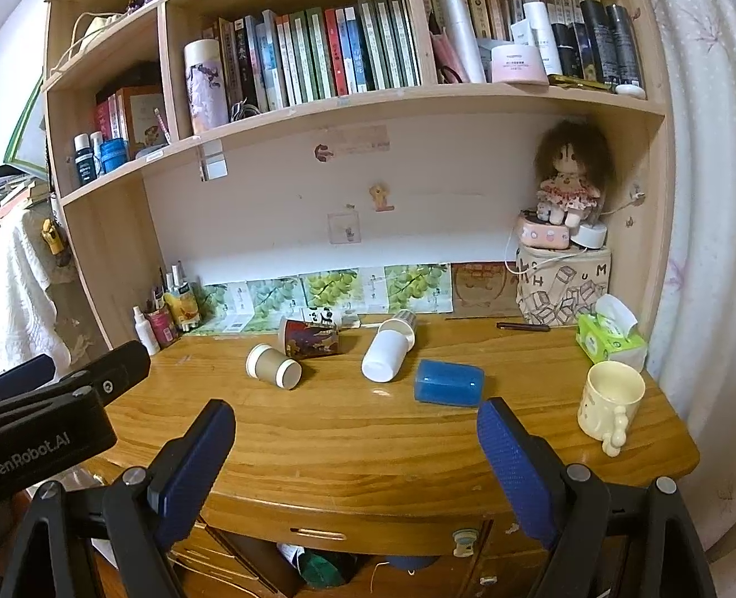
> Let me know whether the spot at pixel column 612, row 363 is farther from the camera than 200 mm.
Yes
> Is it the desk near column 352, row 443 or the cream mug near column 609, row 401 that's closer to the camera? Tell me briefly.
Going with the cream mug.
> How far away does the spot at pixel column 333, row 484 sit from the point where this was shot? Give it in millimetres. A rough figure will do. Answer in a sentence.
I'd estimate 396 mm.
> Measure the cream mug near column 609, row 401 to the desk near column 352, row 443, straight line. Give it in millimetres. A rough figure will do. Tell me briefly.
Estimated: 357 mm.
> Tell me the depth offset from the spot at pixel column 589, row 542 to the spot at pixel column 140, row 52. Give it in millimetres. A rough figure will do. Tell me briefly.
Roughly 414 mm farther from the camera.
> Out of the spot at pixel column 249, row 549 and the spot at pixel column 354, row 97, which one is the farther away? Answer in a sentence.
The spot at pixel column 249, row 549 is farther.
